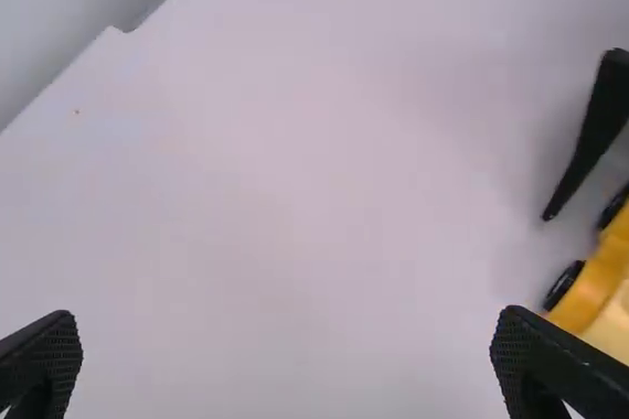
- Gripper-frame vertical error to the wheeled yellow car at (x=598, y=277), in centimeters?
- Shift 4.0 cm down.
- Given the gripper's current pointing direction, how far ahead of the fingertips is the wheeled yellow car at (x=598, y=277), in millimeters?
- Around 66 mm forward.
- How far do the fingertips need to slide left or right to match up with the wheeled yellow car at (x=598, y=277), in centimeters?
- Should be 12.6 cm to the right.
